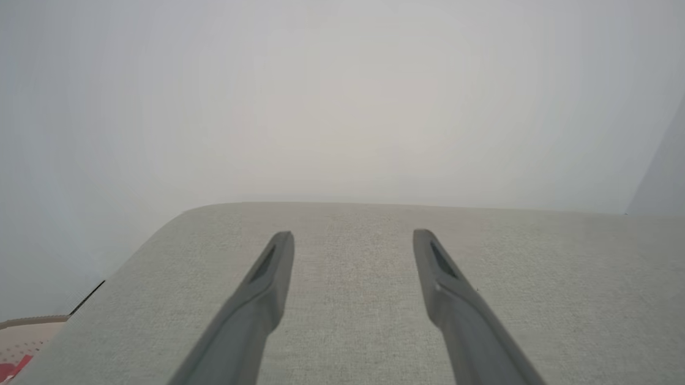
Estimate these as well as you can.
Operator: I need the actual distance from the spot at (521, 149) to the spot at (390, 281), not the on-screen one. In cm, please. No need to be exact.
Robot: 50
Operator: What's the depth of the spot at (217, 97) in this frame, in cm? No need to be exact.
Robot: 60
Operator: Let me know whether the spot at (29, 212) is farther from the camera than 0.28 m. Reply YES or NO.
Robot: YES
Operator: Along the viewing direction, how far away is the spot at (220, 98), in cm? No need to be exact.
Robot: 60
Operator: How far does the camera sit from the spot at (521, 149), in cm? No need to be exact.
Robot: 64
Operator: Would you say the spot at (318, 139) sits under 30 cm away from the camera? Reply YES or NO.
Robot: NO
